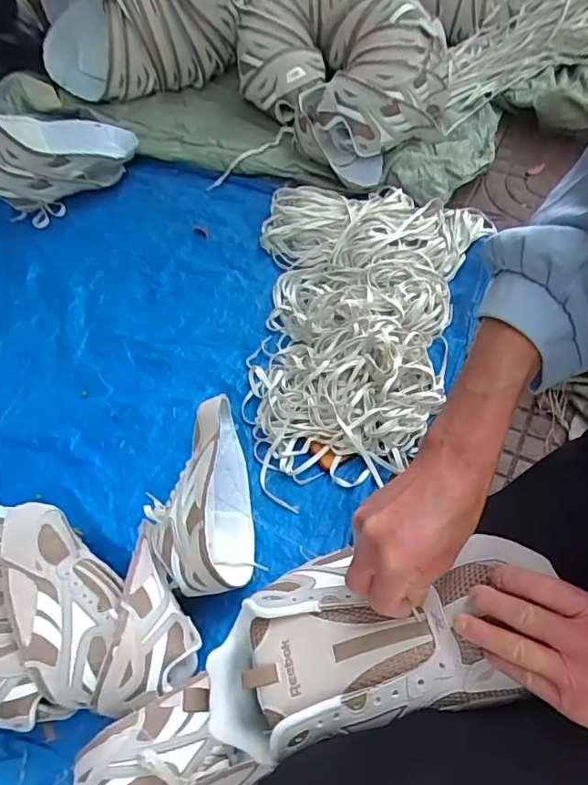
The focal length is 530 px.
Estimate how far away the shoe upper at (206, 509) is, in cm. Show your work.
Opposite edges: (199, 405), (221, 594)
Physical size ~ 25.1 cm
Apparent size = sqrt((221 - 199)**2 + (594 - 405)**2) = 190 px
Distance = focal length * physical size / apparent size = 530 * 25.1 / 190 = 70.0 cm
